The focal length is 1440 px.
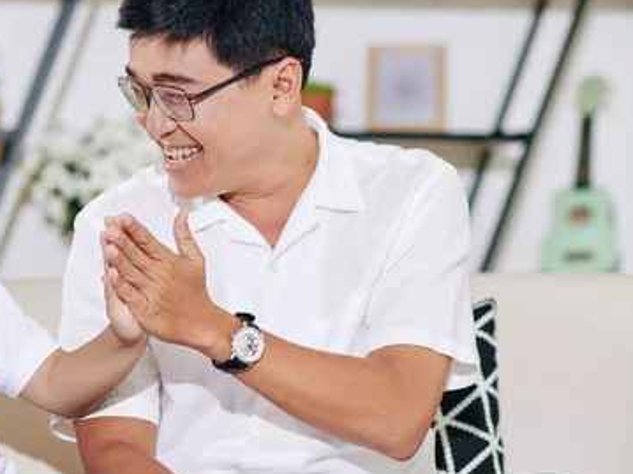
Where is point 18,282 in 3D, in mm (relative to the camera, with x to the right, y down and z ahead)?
(-481, 74, 2298)

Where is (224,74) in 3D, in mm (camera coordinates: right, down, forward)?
(-126, -223, 1971)

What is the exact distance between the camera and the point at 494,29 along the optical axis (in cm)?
461

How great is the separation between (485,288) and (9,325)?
784 mm

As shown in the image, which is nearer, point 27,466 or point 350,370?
point 350,370

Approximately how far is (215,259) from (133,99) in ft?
0.82

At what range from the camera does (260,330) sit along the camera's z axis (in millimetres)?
1747

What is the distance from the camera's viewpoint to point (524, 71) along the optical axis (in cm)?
464

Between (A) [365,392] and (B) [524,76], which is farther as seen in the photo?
(B) [524,76]

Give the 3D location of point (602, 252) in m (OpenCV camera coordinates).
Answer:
(0.85, 0.05, 4.32)

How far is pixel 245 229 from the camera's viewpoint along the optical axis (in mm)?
2008

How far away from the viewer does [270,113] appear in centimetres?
203

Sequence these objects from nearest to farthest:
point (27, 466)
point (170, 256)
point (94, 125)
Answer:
1. point (170, 256)
2. point (27, 466)
3. point (94, 125)

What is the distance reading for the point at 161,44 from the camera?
1937 mm

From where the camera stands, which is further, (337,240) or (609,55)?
(609,55)

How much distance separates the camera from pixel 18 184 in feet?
14.4

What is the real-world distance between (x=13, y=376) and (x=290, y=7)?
65 centimetres

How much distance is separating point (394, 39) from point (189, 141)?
268 centimetres

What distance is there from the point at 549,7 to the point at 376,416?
307 cm

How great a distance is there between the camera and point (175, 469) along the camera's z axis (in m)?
1.98

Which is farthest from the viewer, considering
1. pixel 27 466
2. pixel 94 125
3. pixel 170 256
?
pixel 94 125

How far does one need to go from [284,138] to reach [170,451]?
1.56 feet

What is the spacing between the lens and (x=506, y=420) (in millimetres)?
2322
